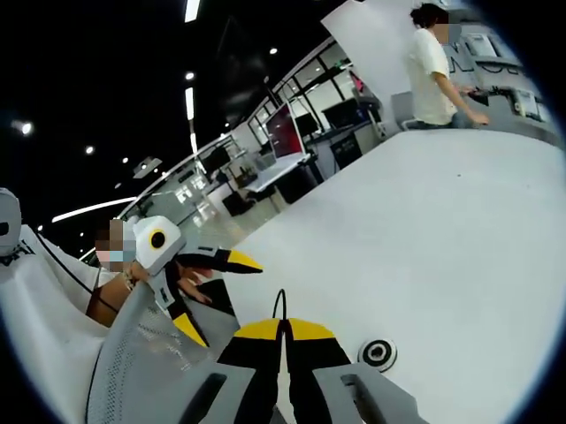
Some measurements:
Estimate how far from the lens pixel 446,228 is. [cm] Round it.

23cm

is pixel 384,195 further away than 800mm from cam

no

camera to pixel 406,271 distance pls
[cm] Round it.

22cm

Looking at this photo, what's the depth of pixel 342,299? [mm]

248mm

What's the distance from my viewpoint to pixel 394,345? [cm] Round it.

14cm

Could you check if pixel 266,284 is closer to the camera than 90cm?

yes

